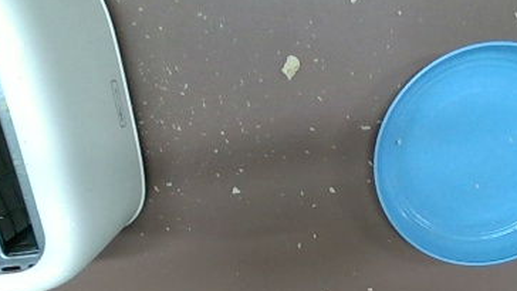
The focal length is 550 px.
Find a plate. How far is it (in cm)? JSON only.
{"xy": [487, 156], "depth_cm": 49.4}
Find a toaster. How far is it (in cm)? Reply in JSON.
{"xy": [4, 39], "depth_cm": 31.4}
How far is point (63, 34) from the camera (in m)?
0.36
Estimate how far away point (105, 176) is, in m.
0.40
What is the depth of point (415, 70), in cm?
47.3
